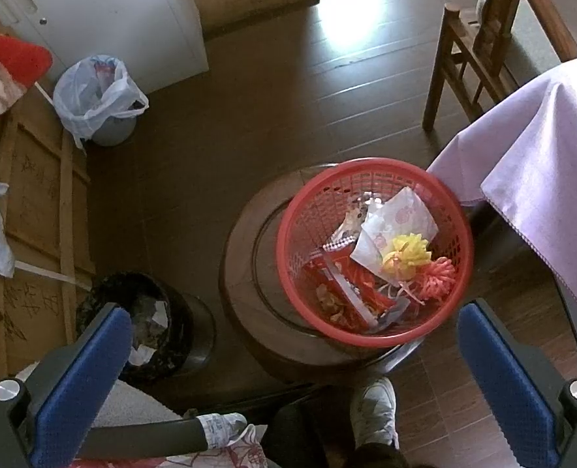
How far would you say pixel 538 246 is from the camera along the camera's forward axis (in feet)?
0.836

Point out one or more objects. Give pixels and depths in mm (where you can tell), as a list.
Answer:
- yellow ribbon flower [409,255]: 430 mm
- round wooden stool [249,291]: 627 mm
- black-lined bin [158,323]
- red basket [452,206]: 421 mm
- white paper packet [393,225]: 457 mm
- pale plastic bag [102,98]: 1064 mm

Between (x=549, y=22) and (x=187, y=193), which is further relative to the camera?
(x=187, y=193)

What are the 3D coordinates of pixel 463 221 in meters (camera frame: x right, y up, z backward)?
(0.192, 0.010, -0.411)

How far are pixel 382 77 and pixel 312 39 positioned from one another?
33.3 cm

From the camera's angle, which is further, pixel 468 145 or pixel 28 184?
pixel 28 184

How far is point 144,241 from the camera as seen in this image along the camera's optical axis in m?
1.154

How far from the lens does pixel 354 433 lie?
2.816 feet

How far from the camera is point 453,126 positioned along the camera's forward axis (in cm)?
110.8

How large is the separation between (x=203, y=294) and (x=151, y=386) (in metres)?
0.303

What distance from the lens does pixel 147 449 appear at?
1.150 ft

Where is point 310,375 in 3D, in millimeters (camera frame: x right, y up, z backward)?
(34, -230, -618)

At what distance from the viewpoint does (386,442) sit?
760 millimetres

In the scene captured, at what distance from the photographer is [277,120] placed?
124.6 centimetres

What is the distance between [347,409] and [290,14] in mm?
1434

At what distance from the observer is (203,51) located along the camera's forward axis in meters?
1.322

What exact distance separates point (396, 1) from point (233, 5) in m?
0.691

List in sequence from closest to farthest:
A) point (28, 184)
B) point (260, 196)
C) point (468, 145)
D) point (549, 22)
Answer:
point (468, 145), point (549, 22), point (260, 196), point (28, 184)
